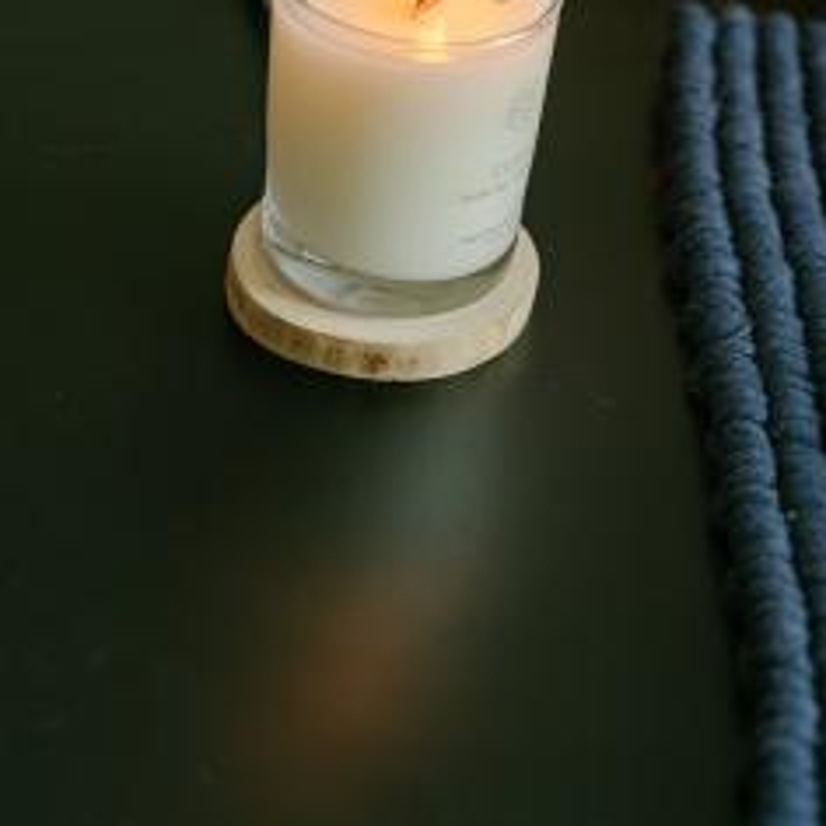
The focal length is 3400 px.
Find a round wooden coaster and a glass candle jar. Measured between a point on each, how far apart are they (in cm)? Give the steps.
Round wooden coaster: pixel (372, 334), depth ~ 85.8 cm
Glass candle jar: pixel (400, 110), depth ~ 83.1 cm
Difference in the image plane ~ 5.8 cm
Depth difference = 85.8 - 83.1 = 2.7 cm
Distance = sqrt(difference in the image plane**2 + depth difference**2) = sqrt(5.8**2 + 2.7**2) = 6.4 cm
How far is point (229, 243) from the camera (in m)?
0.905
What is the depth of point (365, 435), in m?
0.844
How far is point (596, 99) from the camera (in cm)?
99.2
